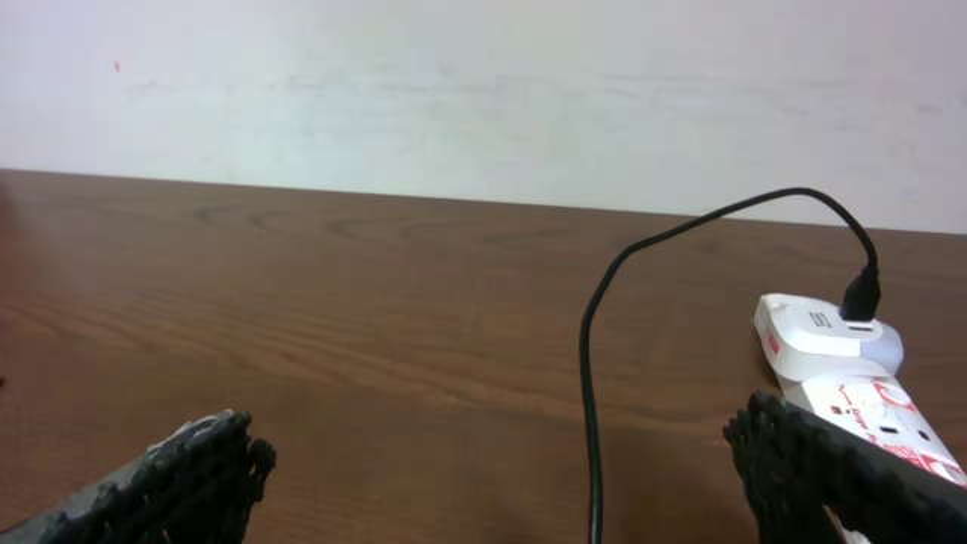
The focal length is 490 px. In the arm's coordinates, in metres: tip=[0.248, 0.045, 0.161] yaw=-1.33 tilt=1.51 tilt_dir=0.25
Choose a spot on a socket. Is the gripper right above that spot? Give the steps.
Socket: at (846, 370)
Where the gripper would land: below the image
Offset right in the image ≈ 0.223 m
Offset up in the image ≈ 0.171 m
Image right, in the arm's axes = (cos(yaw), sin(yaw)) = (cos(-1.33), sin(-1.33)) = (0.238, -0.971)
Image up, in the arm's axes = (-sin(yaw), cos(yaw)) = (0.971, 0.238)
Move = offset right × image right + offset up × image up = 0.223 × (0.238, -0.971) + 0.171 × (0.971, 0.238) = (0.219, -0.176) m
New position = tip + move = (0.248, 0.045) + (0.219, -0.176) = (0.467, -0.131) m
Distance to move = √(0.219² + (-0.176)²) = 0.281 m
Lined up (within 0.02 m)? 0.281 ≥ 0.02, so no
